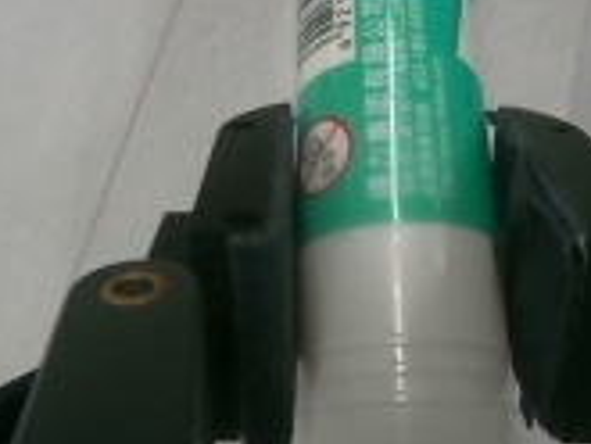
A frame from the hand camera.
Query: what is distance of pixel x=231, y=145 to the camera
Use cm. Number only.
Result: 10.1
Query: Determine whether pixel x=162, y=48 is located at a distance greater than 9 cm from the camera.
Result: Yes.
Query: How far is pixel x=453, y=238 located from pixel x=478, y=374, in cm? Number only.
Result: 1.6
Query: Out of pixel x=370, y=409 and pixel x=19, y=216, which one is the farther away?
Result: pixel x=19, y=216
